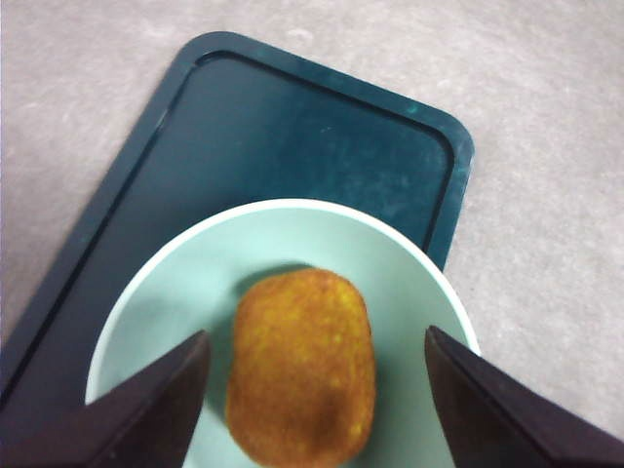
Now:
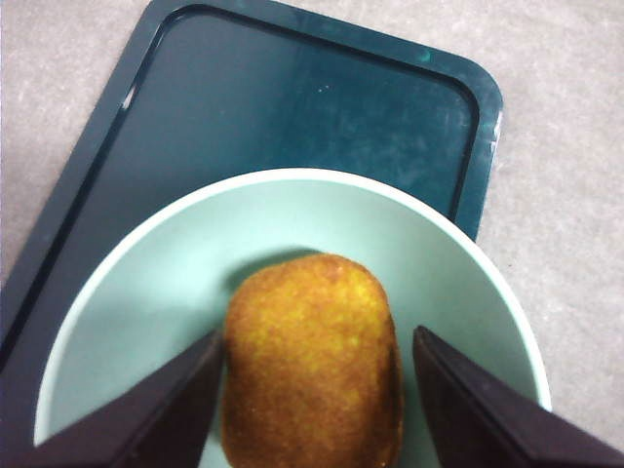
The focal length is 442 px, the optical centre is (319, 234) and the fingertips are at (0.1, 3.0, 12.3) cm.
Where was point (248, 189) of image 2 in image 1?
[257, 215]
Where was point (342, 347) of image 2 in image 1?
[328, 343]
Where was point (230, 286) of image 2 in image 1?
[239, 290]
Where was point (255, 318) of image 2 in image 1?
[260, 317]
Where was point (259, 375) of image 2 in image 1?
[261, 362]
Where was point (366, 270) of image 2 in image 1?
[350, 283]
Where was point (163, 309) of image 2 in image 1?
[184, 307]
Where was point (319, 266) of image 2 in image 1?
[312, 278]
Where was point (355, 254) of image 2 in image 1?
[342, 270]
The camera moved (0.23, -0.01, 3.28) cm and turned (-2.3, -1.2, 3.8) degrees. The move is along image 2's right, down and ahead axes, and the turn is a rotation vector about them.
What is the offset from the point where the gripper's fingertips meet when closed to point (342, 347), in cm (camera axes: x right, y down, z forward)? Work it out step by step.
Same point in image 1: (328, 343)
Lens distortion: small
Without the rotation = (328, 343) rotated by (2.3, 1.2, -3.8) degrees = (344, 323)
Parallax in y = 323 - 347 = -24 px
Pixels from centre = 323 - 234 = 89 px
Depth = (focal length · move down - pixels from centre · move ahead) / parallax = (442 · (-0.01) - 89 · 3.28) / (-24) = (-4.42 - 291.92) / (-24) = -296.34 / (-24) = 12.3 cm
Right of the camera = (x - centre x) · depth / focal length = (342 - 319) · 12.3 / 442 = 0.6 cm
Down from the camera = (y - centre y) · depth / focal length = (347 - 234) · 12.3 / 442 = 3.1 cm
From the fingertips = (right, down, depth) - fingertips = (0.6, 3.1, 12.3) - (0.1, 3.0, 12.3) = (0.5, 0.1, 0.0) cm
Would closing now pinch that exact spot? yes
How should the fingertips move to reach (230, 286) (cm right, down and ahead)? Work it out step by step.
Same point in image 1: (239, 290)
Lens distortion: small
Without the rotation = (239, 290) rotated by (2.3, 1.2, -3.8) degrees = (252, 277)
Parallax in x = 252 - 230 = 22 px
Pixels from centre = 252 - 319 = -67 px
Depth = (focal length · move right - pixels from centre · move ahead) / parallax = (442 · 0.23 - (-67) · 3.28) / 22 = (101.66 - (-219.76)) / 22 = 321.42 / 22 = 14.6 cm
Right of the camera = (x - centre x) · depth / focal length = (230 - 319) · 14.6 / 442 = -2.9 cm
Down from the camera = (y - centre y) · depth / focal length = (286 - 234) · 14.6 / 442 = 1.7 cm
From the fingertips = (right, down, depth) - fingertips = (-2.9, 1.7, 14.6) - (0.1, 3.0, 12.3) = (-3.0, -1.3, 2.3) cm
Would closing now pinch that exact spot? no
